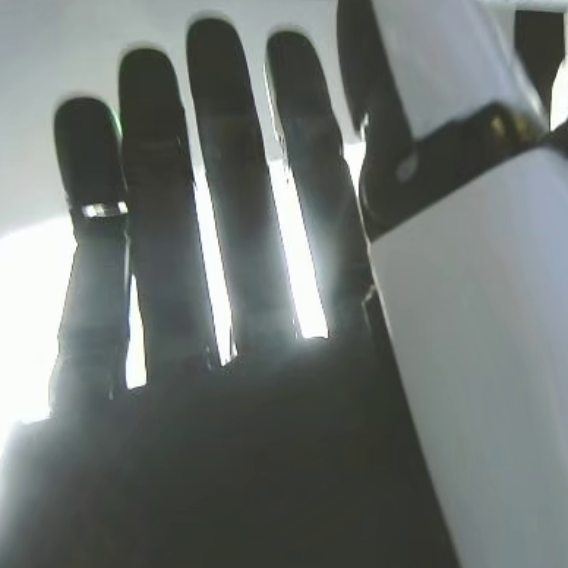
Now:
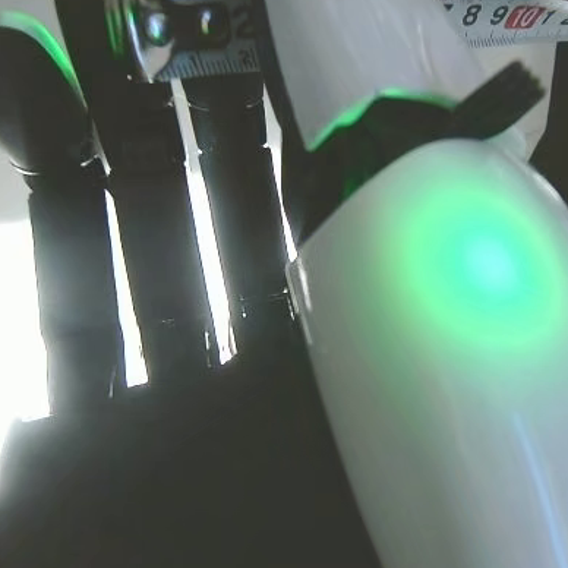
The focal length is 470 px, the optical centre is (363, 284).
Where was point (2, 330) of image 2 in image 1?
out of view
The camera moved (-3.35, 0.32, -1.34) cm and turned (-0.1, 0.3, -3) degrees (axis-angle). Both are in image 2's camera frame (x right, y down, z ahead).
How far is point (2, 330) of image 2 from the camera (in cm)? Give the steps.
Match in image 1: out of view, so can't triangulate
Estimated depth ≈ 32.1 cm
